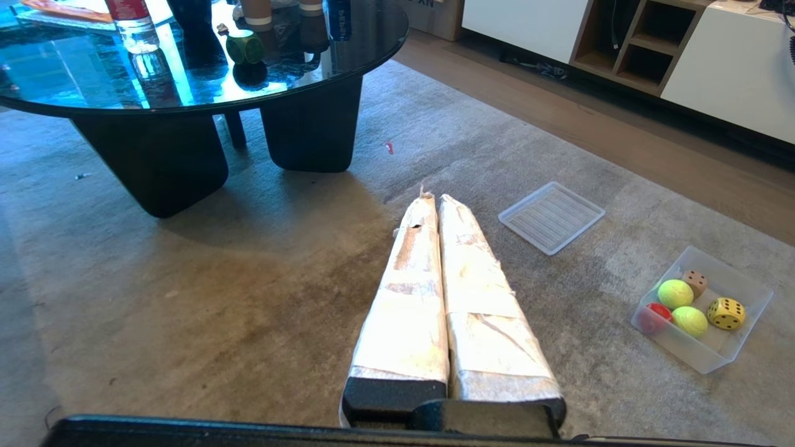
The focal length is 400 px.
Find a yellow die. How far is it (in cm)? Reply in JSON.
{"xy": [727, 311], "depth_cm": 85.5}
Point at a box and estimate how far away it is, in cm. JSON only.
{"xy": [710, 351], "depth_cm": 76.3}
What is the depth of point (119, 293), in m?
0.90
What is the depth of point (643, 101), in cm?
170.4
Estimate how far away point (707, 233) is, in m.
1.11
